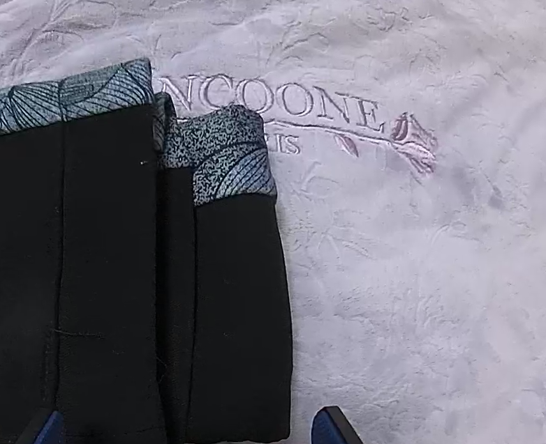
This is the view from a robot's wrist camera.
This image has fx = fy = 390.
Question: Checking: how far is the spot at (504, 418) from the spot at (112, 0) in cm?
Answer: 42.5

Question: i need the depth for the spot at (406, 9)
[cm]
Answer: 32.7

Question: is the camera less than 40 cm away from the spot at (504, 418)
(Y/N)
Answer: Y

